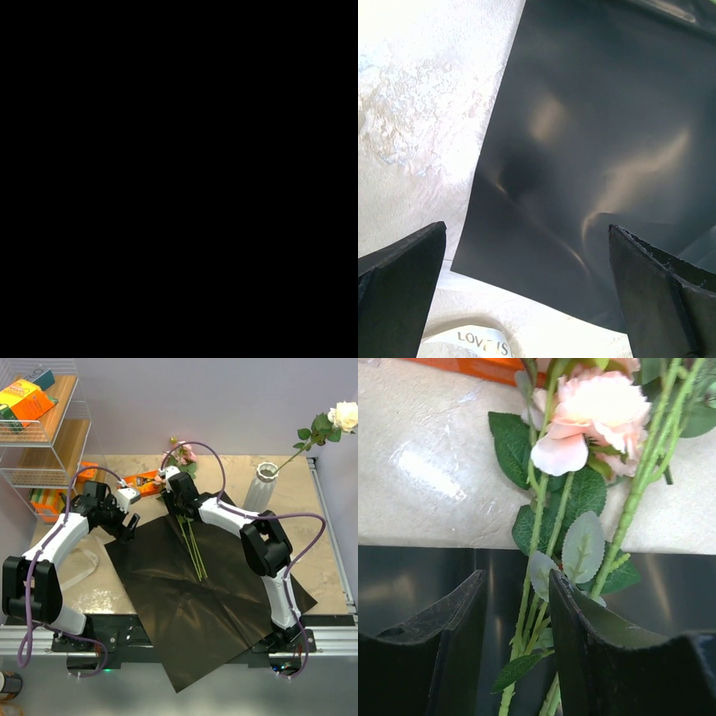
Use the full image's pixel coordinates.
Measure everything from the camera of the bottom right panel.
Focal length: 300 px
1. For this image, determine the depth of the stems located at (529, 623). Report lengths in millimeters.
176
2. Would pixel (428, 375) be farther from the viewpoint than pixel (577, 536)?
Yes.
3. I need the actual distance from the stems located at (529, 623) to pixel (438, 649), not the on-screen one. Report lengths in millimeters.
121
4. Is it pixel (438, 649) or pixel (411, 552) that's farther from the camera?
pixel (411, 552)
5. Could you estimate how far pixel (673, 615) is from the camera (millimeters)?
210
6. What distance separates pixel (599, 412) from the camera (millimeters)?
147
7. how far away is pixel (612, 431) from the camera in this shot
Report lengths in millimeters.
150
